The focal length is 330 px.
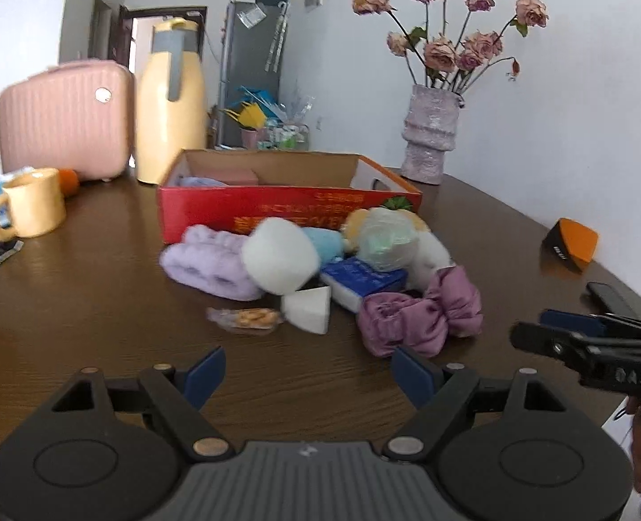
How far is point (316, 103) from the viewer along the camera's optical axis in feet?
6.818

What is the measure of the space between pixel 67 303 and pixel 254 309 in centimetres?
18.9

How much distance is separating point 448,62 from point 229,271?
573 millimetres

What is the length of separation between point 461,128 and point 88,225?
0.995 meters

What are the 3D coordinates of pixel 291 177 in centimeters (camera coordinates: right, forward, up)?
(-5.3, 59.4, 15.2)

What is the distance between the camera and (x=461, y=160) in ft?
3.071

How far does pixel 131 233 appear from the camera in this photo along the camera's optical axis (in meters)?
0.385

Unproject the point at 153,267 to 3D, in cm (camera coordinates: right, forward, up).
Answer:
(-17.7, 32.4, -0.7)

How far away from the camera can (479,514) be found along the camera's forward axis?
0.037 m

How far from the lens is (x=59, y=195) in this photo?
0.377 meters

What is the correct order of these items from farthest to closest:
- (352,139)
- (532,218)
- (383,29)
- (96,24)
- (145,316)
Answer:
(96,24) > (352,139) > (383,29) > (532,218) > (145,316)

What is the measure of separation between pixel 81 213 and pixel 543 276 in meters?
0.722

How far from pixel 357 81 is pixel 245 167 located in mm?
1268

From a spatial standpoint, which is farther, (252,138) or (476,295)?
(252,138)

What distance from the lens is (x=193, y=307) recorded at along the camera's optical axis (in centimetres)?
27.9

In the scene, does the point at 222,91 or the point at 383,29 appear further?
the point at 222,91

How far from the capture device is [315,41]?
1.991m

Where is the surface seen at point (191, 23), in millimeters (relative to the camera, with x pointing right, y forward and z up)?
(-230, 463, 435)

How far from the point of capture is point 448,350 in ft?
0.882

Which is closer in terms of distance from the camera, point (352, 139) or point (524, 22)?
point (524, 22)

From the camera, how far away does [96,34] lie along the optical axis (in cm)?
234.1

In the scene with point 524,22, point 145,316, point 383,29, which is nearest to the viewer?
point 145,316

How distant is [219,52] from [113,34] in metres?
1.513
